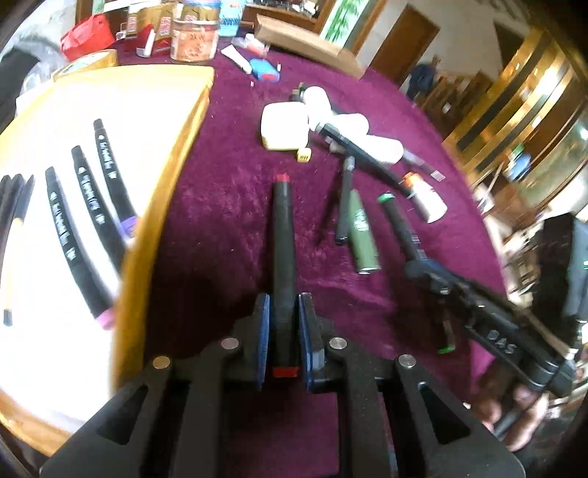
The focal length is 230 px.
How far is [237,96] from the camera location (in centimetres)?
24.4

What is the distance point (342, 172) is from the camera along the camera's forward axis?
229 mm

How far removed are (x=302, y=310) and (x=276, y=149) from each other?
0.162 m

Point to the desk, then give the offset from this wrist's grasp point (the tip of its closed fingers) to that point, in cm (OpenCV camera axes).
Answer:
[228, 206], offset (-4.1, -6.1, 3.4)

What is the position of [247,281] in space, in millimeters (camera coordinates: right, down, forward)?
(-24, 25, 143)

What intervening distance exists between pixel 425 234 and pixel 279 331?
0.706 feet

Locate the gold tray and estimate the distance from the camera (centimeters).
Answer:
(173,154), 11.3 centimeters

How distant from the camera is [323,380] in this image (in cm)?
6.5

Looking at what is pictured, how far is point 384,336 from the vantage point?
0.155 m

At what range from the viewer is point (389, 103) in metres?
0.456

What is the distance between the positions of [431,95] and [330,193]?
11.930 feet

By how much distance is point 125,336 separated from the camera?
69mm

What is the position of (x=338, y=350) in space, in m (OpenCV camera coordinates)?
(0.020, 0.039, 0.074)

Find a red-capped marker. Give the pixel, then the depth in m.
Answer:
(283,250), 0.140 m

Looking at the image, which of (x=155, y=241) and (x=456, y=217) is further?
(x=456, y=217)

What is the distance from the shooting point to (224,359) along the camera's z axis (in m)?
0.070

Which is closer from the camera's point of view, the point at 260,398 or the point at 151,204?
the point at 151,204

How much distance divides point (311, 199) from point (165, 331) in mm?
153

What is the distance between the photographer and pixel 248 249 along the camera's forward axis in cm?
15.4

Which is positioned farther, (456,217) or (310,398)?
(456,217)
